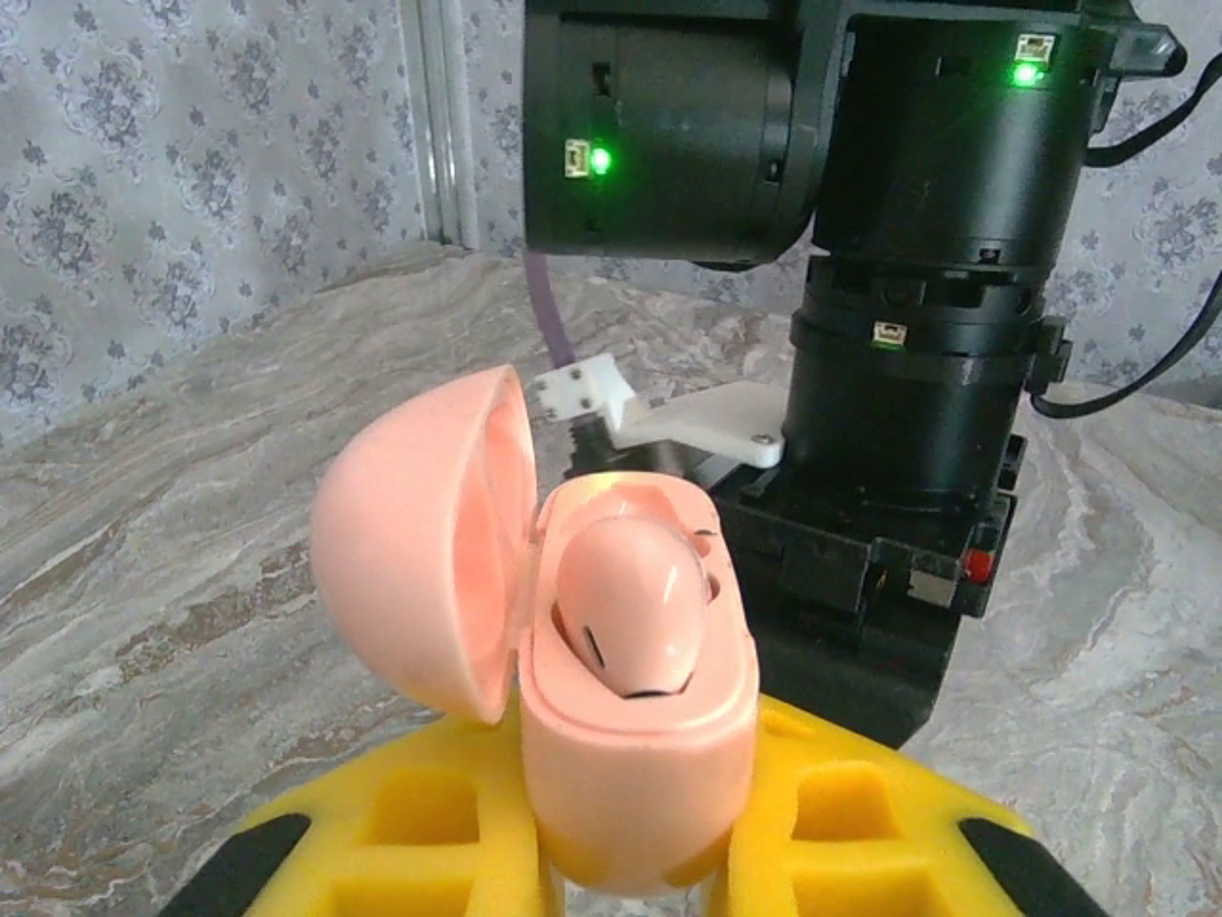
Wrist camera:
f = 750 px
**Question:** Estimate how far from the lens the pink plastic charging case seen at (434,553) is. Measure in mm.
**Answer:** About 59mm.

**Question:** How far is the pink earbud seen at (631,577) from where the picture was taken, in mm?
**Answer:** Roughly 59mm.

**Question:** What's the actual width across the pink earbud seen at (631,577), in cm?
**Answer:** About 1.2cm.

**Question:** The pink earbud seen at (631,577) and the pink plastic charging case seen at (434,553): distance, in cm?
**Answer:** I get 1.5cm.

